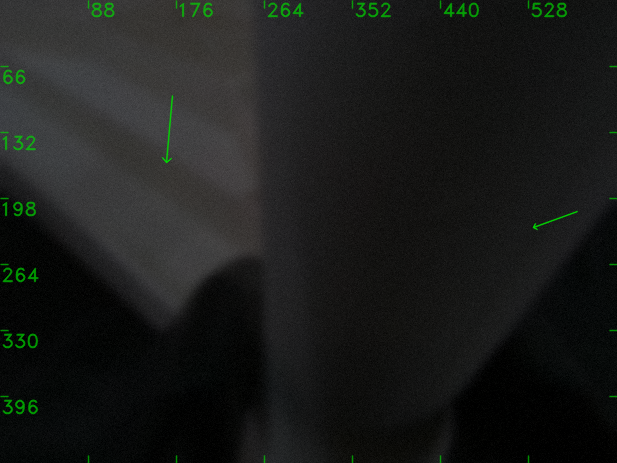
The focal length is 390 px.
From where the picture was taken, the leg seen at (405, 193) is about 5.3 centimeters away.
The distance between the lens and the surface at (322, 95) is 5.0 centimeters.
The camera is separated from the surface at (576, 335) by 16.2 centimeters.
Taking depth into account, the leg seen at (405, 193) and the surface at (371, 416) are 3.5 centimeters apart.
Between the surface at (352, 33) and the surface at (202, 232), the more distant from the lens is the surface at (202, 232).
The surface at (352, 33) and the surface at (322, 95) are 0.8 centimeters apart.
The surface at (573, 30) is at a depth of 4.3 centimeters.
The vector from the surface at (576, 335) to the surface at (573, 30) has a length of 16.0 centimeters.
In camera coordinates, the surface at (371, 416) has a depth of 6.1 centimeters.
